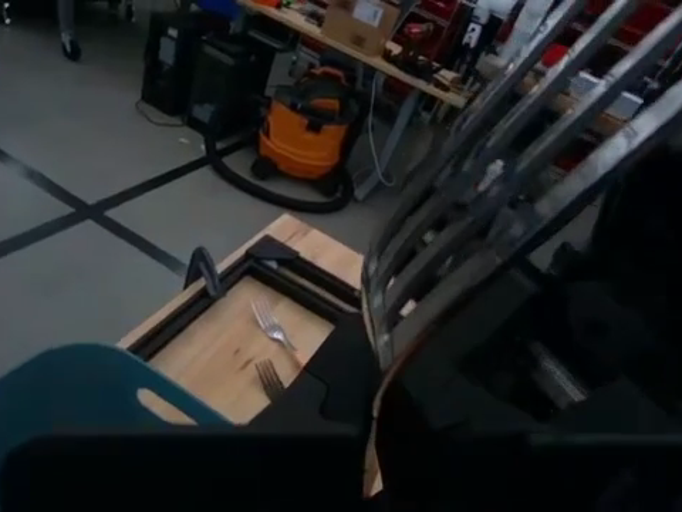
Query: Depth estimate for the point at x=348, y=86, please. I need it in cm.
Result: 270.6 cm
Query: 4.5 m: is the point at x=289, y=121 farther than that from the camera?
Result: no
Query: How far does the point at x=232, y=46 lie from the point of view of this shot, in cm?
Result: 267.2 cm
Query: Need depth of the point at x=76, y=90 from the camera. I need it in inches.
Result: 106.6 in
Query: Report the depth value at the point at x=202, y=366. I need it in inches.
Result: 19.7 in
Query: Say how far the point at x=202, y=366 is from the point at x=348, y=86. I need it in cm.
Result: 248.0 cm
